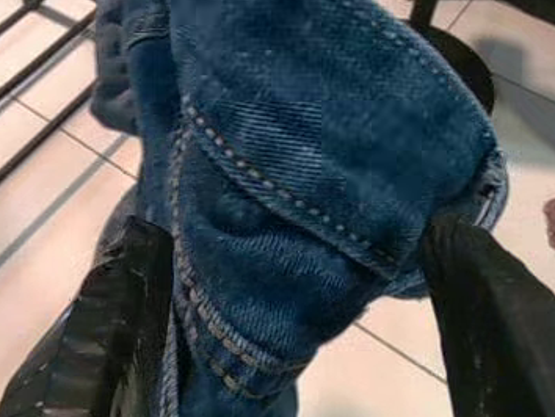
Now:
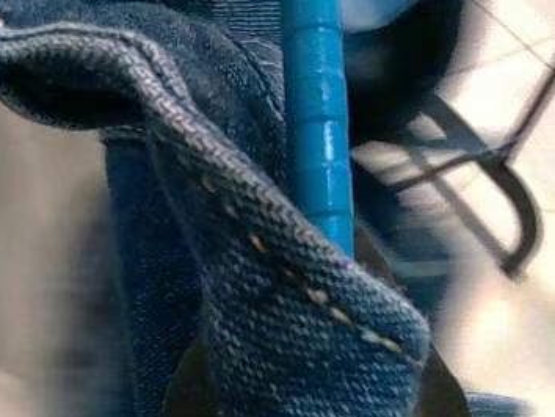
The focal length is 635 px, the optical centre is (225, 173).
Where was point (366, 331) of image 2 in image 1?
on the gripper
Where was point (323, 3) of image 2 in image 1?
moved
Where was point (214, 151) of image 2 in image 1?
moved
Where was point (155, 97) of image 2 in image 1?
moved
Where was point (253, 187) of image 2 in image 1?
moved
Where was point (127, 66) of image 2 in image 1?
moved
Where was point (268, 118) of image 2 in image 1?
moved
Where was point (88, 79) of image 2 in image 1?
on the gripper
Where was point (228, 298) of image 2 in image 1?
on the gripper
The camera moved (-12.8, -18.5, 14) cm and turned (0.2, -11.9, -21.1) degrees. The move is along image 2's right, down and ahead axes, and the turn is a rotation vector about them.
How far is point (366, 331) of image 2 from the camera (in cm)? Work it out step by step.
In image 1: it moves with the camera, so can't triangulate
Depth by eye ≈ 5.5 cm
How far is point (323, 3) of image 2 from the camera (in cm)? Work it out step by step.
In image 1: it moved, so can't triangulate
Depth by eye ≈ 7.8 cm
